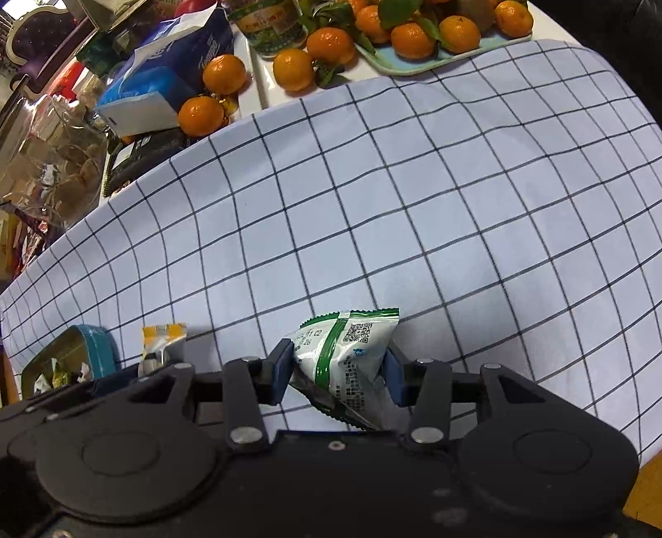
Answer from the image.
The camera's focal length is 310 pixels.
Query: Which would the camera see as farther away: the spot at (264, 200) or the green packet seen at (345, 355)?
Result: The spot at (264, 200).
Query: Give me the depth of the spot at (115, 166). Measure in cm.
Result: About 27.8 cm.
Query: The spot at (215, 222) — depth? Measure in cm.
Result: About 24.7 cm.
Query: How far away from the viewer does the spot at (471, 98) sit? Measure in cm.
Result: About 21.5 cm.
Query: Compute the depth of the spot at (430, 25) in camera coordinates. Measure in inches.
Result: About 7.5 in.
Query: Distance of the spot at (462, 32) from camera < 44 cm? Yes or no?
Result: Yes.
